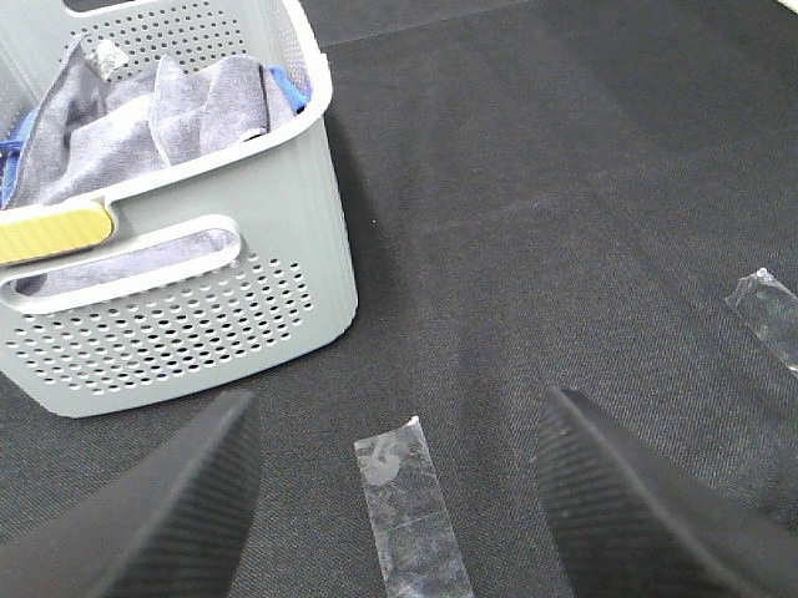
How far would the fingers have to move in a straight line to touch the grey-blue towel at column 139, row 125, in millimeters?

432

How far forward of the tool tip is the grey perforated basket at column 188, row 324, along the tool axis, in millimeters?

237

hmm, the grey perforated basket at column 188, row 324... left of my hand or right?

left

